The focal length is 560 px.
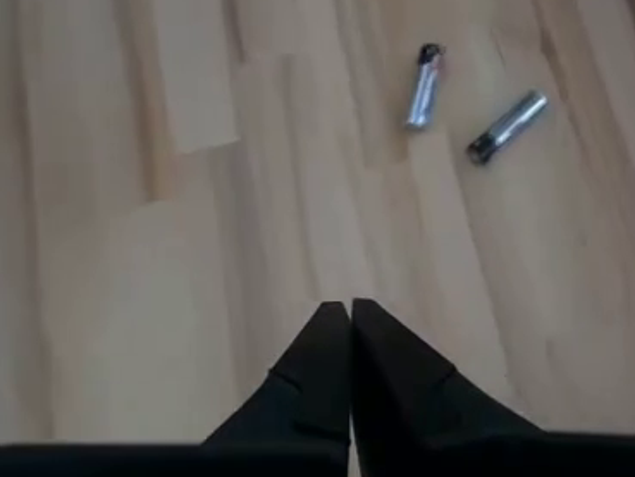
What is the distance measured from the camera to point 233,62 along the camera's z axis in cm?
34.1

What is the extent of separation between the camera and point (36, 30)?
35.6 cm

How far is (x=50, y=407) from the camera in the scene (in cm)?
31.2

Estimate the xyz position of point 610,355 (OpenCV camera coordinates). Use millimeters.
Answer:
(149, 60, 297)

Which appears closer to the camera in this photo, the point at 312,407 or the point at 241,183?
the point at 312,407

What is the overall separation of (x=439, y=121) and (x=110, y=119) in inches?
7.86

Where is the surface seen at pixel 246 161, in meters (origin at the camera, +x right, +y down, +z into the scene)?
(-0.042, -0.046, 0.329)

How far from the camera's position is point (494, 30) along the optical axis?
0.333m

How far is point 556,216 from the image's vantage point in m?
0.311

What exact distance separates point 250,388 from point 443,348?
4.17 inches

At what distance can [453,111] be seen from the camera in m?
0.326

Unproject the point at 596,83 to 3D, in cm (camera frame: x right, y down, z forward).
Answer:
(15.6, -8.7, 32.2)

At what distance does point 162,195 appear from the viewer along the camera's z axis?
0.330 meters

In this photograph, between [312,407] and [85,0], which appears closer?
[312,407]

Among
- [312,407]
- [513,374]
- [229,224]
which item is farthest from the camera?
[229,224]

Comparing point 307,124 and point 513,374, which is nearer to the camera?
point 513,374

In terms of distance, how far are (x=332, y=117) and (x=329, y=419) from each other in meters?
0.282

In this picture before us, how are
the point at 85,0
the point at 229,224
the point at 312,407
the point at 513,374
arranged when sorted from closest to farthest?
the point at 312,407, the point at 513,374, the point at 229,224, the point at 85,0

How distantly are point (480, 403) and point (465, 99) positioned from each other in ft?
0.935

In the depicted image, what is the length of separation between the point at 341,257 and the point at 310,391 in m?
0.247

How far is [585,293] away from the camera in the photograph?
303mm

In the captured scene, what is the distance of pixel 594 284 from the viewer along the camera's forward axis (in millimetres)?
303

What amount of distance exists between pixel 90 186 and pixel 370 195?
17.0 cm
